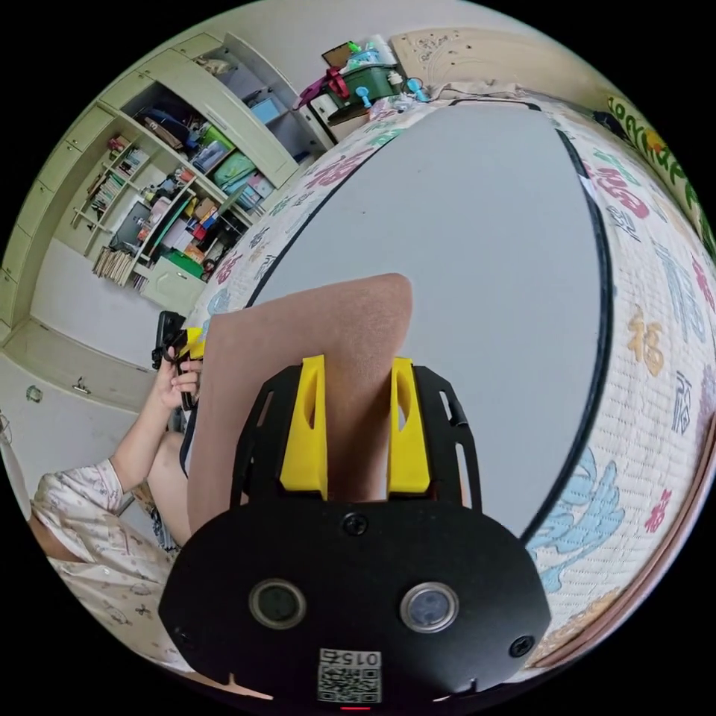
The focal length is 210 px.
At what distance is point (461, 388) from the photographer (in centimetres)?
13.8

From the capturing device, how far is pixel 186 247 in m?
1.693

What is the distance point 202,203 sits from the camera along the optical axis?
145.9 centimetres
